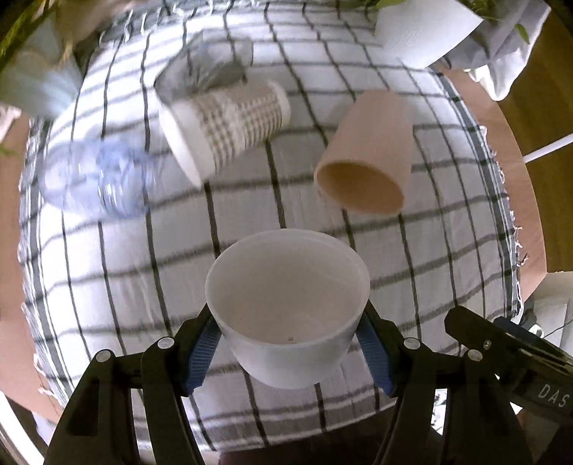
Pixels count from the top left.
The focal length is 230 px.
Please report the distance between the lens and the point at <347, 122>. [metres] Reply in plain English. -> Seen from the camera, the point at <347, 122> lies at a depth of 0.167 m.
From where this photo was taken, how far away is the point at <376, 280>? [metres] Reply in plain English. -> The point at <376, 280> sits 0.202 m from the camera.
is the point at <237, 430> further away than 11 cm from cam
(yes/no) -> Yes
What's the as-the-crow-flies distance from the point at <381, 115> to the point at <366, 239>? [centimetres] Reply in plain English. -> The actual distance between the point at <381, 115> and the point at <366, 239> is close to 11.1 cm.
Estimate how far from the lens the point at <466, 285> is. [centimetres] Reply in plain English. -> The point at <466, 285> lies at roughly 21.2 cm from the camera.
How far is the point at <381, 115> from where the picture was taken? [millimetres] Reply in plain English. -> The depth of the point at <381, 115> is 158 mm.
